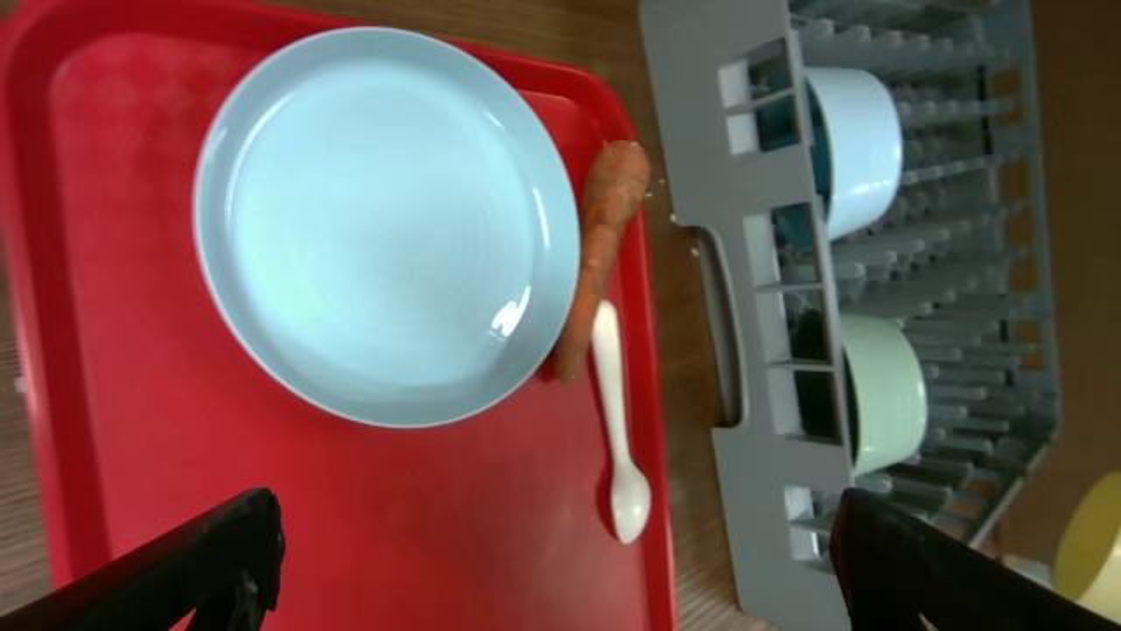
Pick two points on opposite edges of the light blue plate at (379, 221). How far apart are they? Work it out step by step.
Actual size ≈ 18.1 cm
Opposite edges: (195, 227), (578, 227)
Size in the image = 578 − 195 = 383 px
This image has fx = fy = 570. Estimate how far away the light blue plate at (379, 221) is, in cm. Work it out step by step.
Distance = focal length × actual size / size in the image = 570 × 18.1 / 383 = 26.9 cm
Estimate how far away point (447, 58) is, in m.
0.280
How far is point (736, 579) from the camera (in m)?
0.437
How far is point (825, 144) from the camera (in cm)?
31.8
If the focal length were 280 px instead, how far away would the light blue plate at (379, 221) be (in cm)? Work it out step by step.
Distance = focal length × actual size / size in the image = 280 × 18.1 / 383 = 13.2 cm
